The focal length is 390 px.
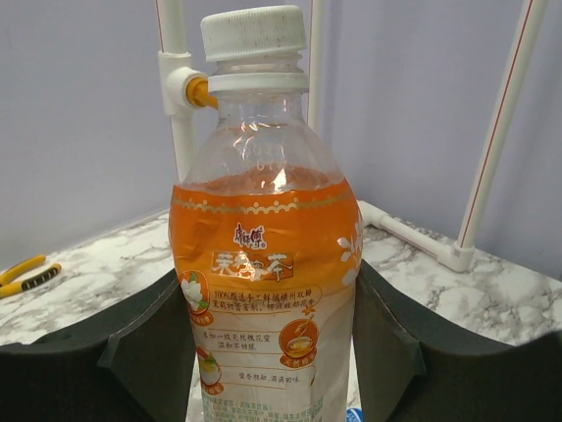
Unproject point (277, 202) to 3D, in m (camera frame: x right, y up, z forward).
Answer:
(-0.001, 0.002, 0.101)

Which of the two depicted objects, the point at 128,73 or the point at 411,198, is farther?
the point at 411,198

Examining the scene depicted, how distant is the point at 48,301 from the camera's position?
0.54 metres

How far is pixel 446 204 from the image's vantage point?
2.469ft

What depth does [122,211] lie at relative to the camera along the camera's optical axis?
728 mm

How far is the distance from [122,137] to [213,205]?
645 millimetres

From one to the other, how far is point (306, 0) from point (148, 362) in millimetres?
860

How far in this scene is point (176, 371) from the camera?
0.359 feet

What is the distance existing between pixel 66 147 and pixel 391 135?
59.5cm

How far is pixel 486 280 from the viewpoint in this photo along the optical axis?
611 mm

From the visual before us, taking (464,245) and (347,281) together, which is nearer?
(347,281)

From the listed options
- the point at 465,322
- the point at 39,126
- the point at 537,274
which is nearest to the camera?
the point at 465,322

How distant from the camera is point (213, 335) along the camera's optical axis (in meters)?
0.11

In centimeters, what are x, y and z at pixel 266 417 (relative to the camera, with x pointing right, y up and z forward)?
(-0.4, -6.3, 11.5)

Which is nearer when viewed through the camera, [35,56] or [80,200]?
[35,56]

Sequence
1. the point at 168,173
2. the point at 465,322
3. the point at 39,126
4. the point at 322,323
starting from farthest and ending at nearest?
the point at 168,173 > the point at 39,126 > the point at 465,322 > the point at 322,323

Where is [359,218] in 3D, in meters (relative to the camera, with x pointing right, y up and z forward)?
(0.025, -0.002, 0.121)

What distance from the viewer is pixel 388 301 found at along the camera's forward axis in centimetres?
9.7

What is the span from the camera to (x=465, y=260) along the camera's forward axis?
608 mm

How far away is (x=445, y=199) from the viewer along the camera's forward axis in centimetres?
75.1

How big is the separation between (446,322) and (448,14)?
0.70 m

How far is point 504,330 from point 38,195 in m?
0.72

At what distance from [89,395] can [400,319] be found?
6.3cm
